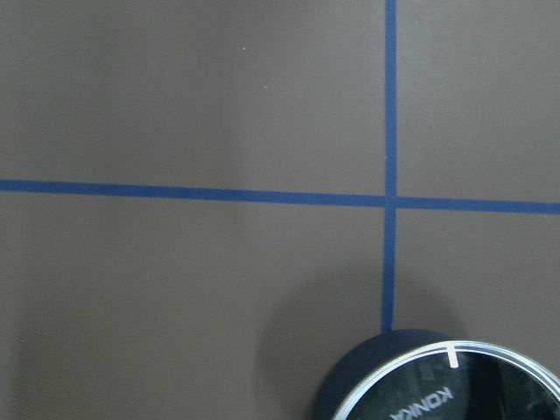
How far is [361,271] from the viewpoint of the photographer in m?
0.345

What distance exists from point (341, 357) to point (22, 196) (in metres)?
0.300

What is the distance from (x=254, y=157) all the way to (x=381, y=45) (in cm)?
15.3

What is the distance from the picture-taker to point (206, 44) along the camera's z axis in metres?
0.359

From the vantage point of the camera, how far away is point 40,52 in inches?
13.92

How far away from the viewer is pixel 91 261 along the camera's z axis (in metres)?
0.338

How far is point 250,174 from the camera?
35.0 centimetres

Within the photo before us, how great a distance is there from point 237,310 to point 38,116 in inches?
9.36

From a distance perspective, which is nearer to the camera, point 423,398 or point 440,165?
point 423,398

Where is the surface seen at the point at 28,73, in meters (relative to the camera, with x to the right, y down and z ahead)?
(-0.219, -0.121, 0.351)

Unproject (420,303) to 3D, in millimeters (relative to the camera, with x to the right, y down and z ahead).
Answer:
(119, 77, 344)

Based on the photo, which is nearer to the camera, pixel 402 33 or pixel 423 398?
pixel 423 398

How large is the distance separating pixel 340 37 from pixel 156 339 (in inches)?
12.07

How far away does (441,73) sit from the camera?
0.363 metres

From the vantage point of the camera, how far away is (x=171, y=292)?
1.109ft

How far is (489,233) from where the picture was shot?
0.351m

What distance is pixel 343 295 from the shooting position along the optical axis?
1.123 feet

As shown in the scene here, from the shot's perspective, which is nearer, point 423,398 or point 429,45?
point 423,398

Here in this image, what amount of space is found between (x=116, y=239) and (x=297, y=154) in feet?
0.555

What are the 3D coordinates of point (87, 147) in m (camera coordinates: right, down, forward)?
(-0.164, -0.055, 0.347)

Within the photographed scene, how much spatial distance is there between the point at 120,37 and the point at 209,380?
0.304 metres
